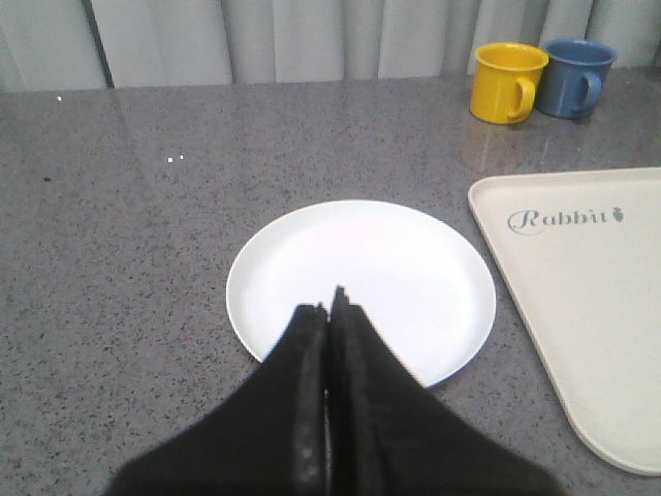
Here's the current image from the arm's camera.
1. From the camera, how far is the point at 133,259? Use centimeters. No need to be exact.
Maybe 40 cm.
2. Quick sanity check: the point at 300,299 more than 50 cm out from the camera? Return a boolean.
False
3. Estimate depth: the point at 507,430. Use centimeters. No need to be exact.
Approximately 29 cm.
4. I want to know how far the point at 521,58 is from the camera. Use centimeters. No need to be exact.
Roughly 57 cm.
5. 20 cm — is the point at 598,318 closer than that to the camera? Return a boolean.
False
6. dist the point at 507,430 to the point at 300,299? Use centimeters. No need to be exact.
16 cm
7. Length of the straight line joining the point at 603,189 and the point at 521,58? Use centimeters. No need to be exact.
I get 20 cm.
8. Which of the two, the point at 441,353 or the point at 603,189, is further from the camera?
The point at 603,189 is farther.
